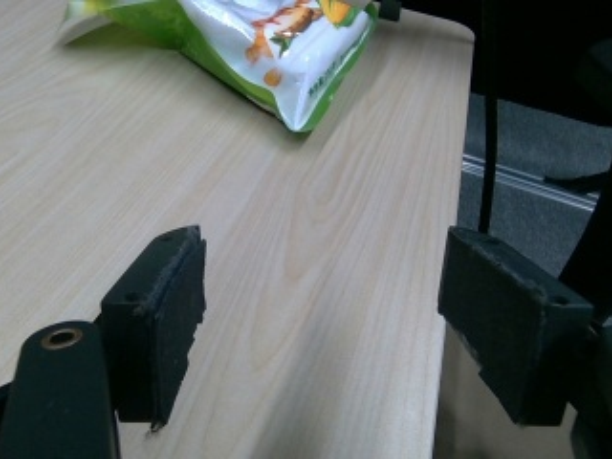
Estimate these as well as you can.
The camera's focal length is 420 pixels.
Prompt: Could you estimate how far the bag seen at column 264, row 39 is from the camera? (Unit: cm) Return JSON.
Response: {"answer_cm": 24.7}

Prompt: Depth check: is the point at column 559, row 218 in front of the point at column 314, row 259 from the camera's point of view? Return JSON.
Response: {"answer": false}

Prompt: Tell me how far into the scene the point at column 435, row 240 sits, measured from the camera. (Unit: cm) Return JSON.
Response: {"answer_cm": 21.3}

